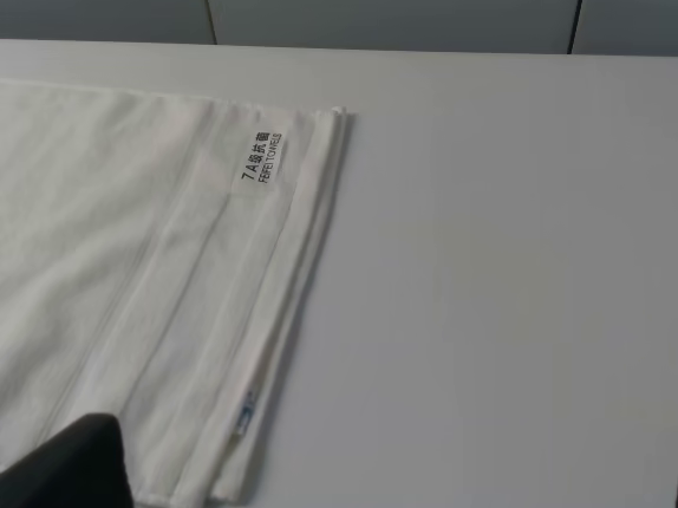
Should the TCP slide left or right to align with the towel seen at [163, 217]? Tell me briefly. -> Left, that's it.
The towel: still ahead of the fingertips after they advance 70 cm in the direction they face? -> no
